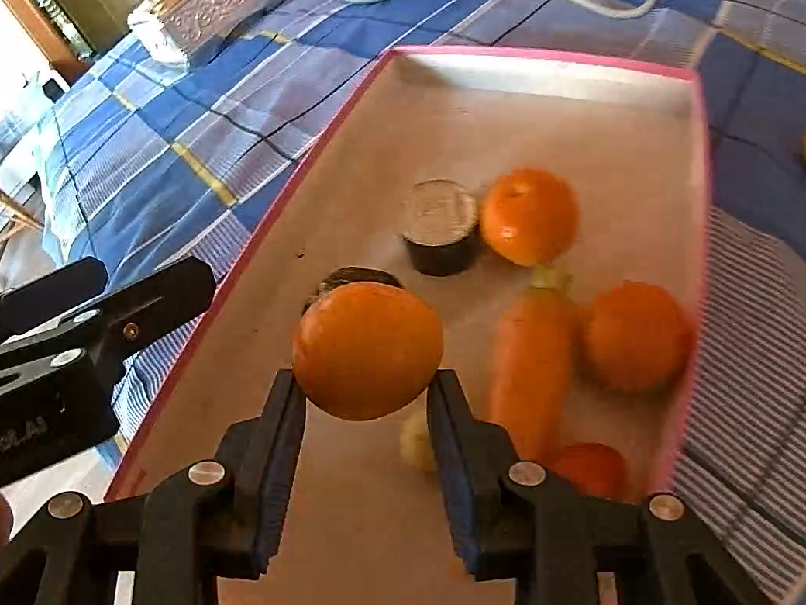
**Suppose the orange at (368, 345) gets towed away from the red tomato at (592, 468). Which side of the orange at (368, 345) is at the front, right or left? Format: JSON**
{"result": "left"}

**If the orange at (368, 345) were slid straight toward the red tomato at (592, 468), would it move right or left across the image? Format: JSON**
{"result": "right"}

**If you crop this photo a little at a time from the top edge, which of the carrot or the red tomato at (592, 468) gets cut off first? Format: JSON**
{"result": "the carrot"}

